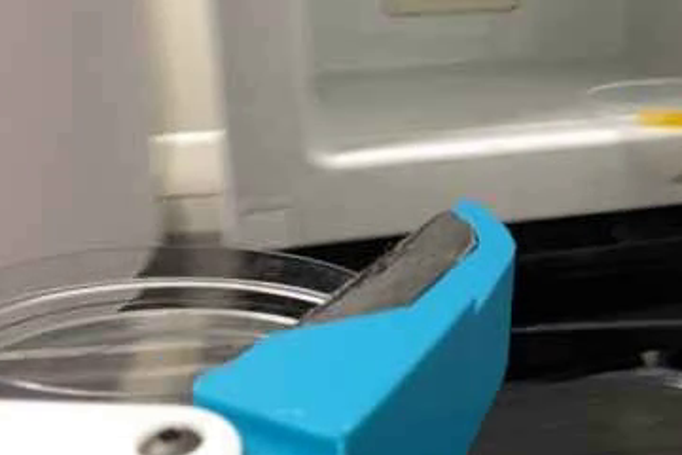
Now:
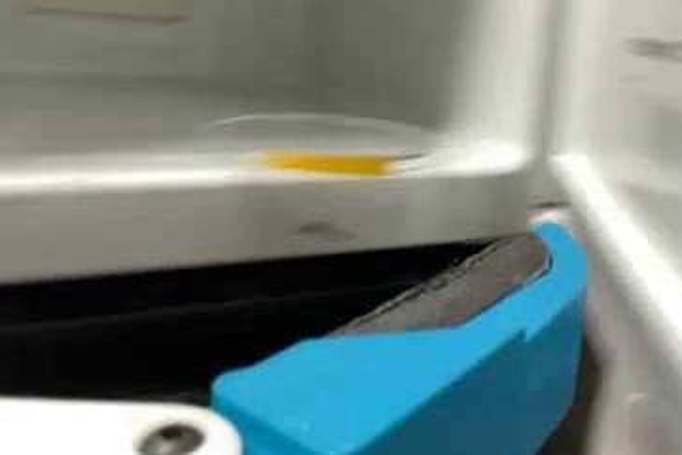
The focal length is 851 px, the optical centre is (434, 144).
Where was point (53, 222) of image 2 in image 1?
[480, 178]
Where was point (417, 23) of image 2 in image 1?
out of view
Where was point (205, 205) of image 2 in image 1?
[596, 161]
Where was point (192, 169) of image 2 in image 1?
[583, 130]
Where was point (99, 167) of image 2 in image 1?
[508, 132]
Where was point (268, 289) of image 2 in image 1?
[651, 233]
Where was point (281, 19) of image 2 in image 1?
out of view
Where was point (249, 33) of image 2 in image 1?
[576, 7]
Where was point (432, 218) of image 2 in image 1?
out of view
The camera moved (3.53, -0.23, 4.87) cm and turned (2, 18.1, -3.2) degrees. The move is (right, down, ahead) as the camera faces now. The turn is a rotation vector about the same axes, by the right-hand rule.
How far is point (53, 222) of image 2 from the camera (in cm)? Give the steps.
Same point in image 1: (480, 178)
Lens distortion: small
Corrected for the turn = (480, 178) rotated by (-2, -18.1, 3.2) degrees = (203, 205)
Disparity in x = 203 - 53 = 150 px
Pixels from centre = 203 - 434 = -231 px
Depth = (focal length * move right - pixels from centre * move ahead) / disparity = (851 * 3.53 - (-231) * 4.87) / 150 = (3004.03 - (-1124.97)) / 150 = 4129 / 150 = 27.5 cm
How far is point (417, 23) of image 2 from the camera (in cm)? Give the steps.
Same point in image 1: out of view, so can't triangulate
Estimated depth ~ 45.8 cm
